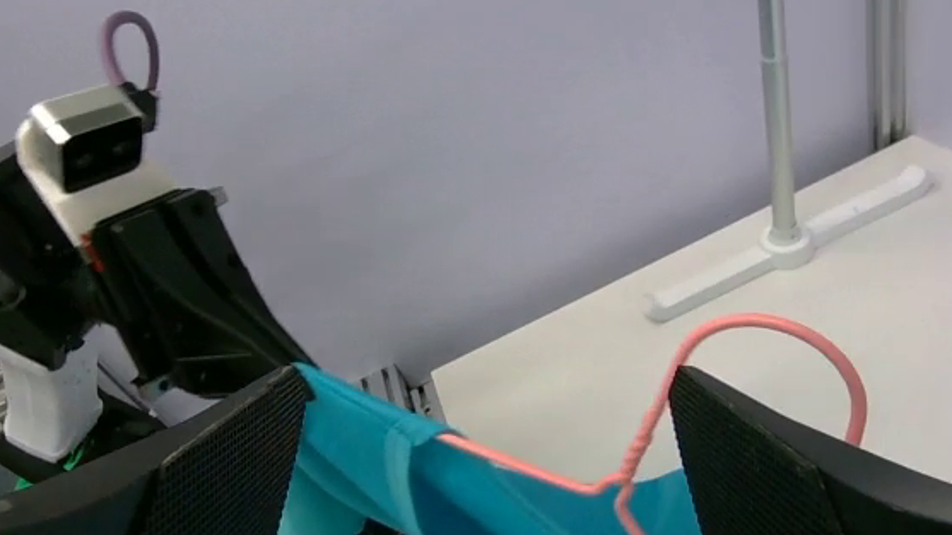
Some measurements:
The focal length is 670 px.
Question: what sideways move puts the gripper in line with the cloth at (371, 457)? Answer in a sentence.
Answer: I need to move sideways to line up with the cloth at (371, 457), and the move is 53 millimeters left.

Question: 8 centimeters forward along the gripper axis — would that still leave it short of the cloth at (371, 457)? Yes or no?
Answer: No.

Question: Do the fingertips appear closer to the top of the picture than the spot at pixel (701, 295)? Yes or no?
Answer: No.

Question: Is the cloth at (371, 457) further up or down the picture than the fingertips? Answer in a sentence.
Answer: In the picture, the cloth at (371, 457) appears further down.

